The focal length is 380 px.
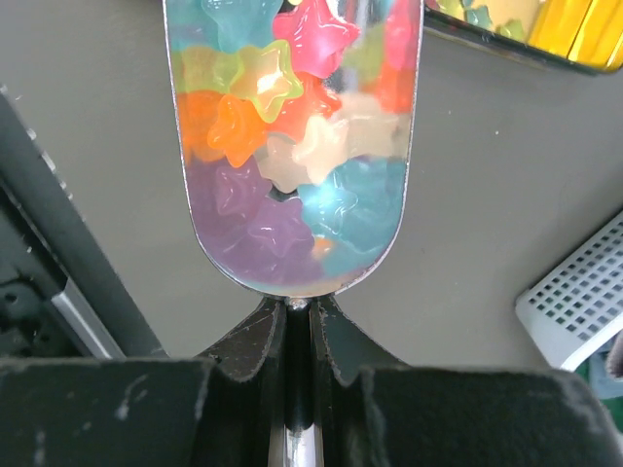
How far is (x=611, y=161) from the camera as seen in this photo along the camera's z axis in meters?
0.366

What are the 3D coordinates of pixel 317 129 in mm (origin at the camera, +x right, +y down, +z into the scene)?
(2, -28, 101)

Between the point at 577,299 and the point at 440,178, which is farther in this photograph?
the point at 577,299

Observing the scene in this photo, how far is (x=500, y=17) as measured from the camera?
27.2 centimetres

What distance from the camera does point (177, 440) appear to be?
30 millimetres

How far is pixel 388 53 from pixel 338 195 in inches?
1.54

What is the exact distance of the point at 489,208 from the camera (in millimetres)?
352

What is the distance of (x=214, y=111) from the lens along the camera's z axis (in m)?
0.101

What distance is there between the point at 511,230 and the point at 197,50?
14.08 inches

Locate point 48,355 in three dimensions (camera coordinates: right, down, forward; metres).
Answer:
(-0.204, 0.092, 0.292)

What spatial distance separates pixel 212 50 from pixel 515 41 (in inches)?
8.74

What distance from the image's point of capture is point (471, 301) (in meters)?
0.401

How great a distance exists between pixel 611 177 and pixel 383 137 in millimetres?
390

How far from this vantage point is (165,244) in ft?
0.942

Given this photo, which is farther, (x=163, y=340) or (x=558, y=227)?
(x=558, y=227)

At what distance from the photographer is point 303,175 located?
0.105 metres

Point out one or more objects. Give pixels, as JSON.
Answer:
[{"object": "clear scoop", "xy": [292, 282]}]

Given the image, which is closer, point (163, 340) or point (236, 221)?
point (236, 221)
